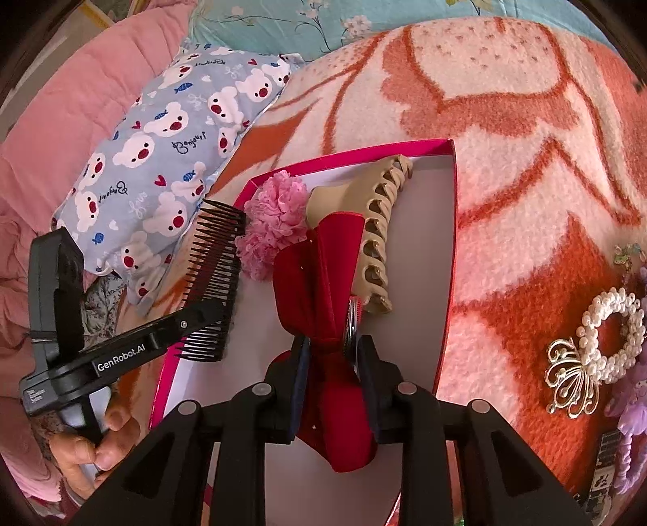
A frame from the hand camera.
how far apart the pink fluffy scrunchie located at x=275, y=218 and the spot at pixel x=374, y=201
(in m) About 0.075 m.
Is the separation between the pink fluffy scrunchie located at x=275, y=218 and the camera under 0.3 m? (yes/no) Yes.
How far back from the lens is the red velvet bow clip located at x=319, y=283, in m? About 0.121 m.
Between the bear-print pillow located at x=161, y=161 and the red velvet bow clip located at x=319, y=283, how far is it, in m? About 0.343 m.
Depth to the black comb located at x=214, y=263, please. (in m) About 0.212 m.
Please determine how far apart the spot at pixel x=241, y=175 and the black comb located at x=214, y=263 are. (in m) About 0.186 m.
